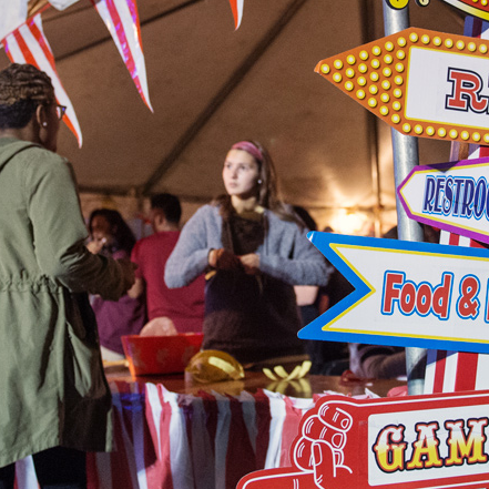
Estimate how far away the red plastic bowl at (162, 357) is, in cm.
299.2
